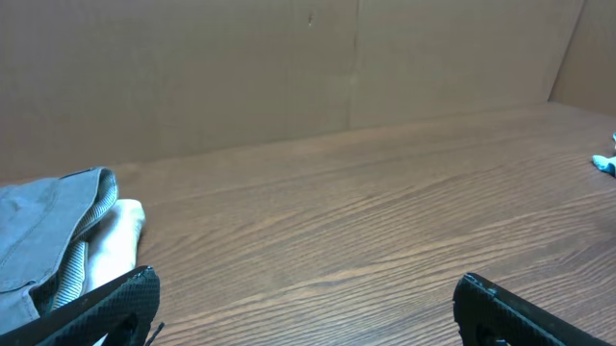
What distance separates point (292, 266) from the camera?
The z-distance from the camera to point (292, 266) is 339 millimetres.
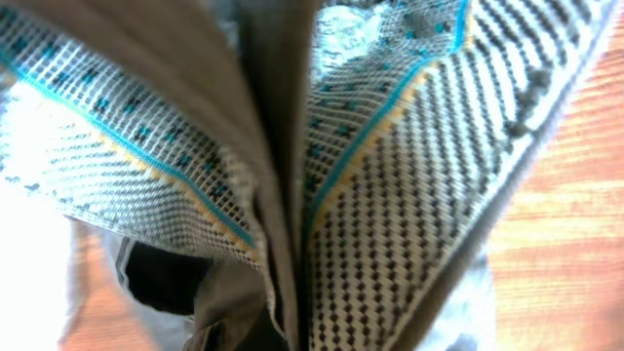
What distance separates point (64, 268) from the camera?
The z-distance from the camera to point (64, 268) is 250 millimetres.
